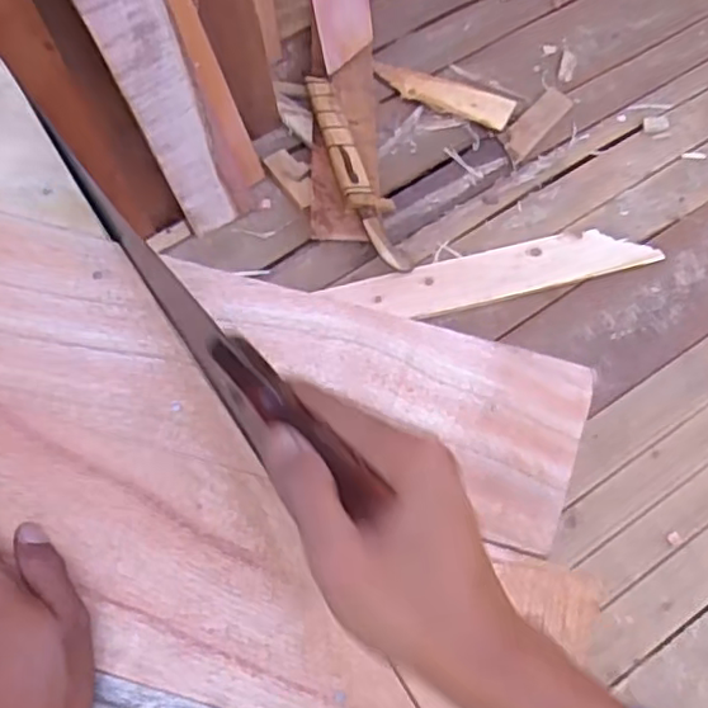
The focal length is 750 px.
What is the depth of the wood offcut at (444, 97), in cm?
151.5
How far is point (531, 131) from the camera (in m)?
1.49
